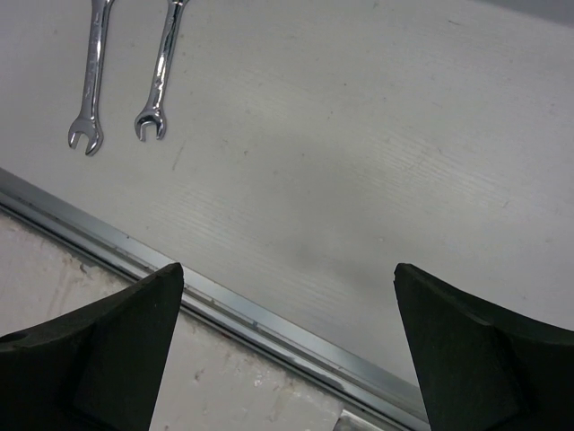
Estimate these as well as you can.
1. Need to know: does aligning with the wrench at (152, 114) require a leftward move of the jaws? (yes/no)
Yes
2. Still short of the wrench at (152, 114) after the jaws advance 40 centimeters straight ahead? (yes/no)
No
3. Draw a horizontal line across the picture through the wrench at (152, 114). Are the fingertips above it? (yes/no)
No
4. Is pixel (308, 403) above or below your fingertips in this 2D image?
Below
